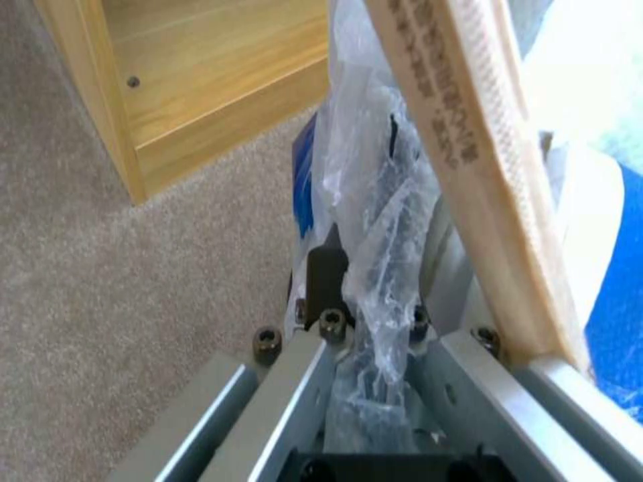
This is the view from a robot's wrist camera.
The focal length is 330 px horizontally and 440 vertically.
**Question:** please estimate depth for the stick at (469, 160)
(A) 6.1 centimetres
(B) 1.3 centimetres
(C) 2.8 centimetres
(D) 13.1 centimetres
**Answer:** A

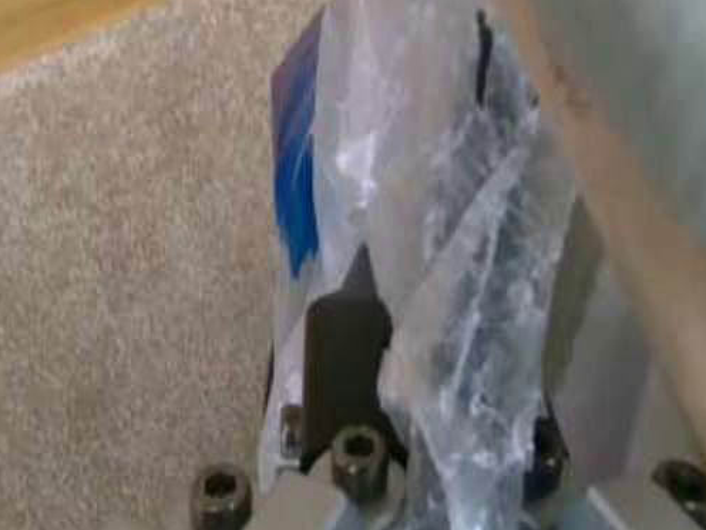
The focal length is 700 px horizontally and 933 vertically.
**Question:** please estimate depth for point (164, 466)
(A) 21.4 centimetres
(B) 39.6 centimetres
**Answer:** B

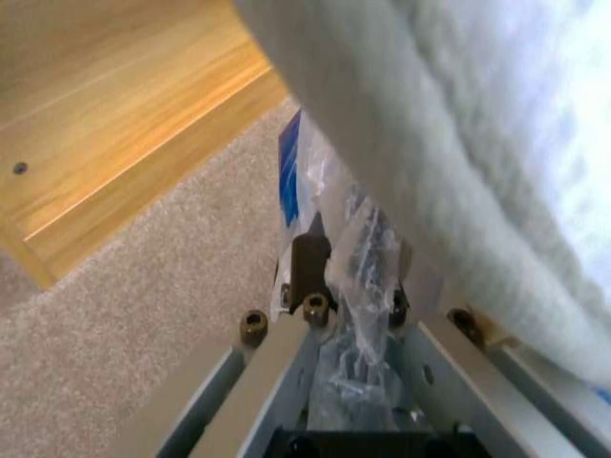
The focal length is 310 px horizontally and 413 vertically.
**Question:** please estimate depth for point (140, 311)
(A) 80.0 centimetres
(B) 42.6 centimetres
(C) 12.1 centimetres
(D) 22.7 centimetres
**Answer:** B

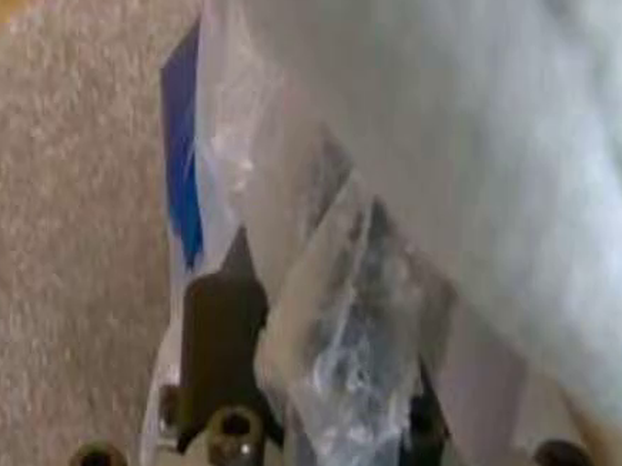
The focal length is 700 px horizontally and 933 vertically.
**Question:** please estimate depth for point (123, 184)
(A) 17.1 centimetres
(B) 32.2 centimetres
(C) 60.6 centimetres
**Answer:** B

